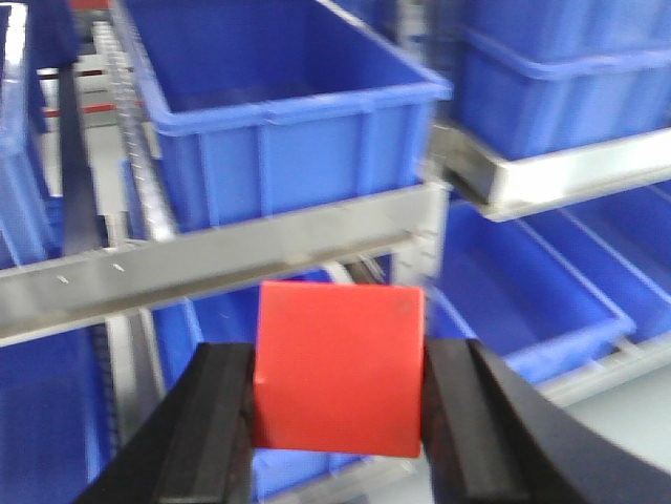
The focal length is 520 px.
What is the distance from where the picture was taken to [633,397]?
145.4cm

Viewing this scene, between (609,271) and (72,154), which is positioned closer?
(72,154)

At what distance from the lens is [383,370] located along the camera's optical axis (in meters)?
0.109

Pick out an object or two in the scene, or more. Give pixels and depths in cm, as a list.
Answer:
- red cube (339, 366): 10.9 cm
- metal rail (210, 264): 65.6 cm
- big blue bin (272, 126): 60.2 cm

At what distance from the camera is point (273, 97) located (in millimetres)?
1015

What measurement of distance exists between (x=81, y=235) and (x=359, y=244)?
37.2cm

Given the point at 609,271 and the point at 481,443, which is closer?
the point at 481,443

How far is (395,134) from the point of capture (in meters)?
0.680

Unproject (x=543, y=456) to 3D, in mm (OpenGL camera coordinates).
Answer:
(29, -30, -71)

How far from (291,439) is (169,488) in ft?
0.136

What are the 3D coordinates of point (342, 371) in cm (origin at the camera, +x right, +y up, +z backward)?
(0.2, -2.9, -10.9)

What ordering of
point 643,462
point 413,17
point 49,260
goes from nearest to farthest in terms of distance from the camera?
point 643,462, point 49,260, point 413,17

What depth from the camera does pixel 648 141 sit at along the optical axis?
0.837 metres

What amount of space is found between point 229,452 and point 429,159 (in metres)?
0.746

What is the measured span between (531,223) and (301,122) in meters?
1.069

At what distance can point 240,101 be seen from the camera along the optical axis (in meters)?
0.997

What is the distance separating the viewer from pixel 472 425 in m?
0.088

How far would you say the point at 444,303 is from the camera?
114.1cm
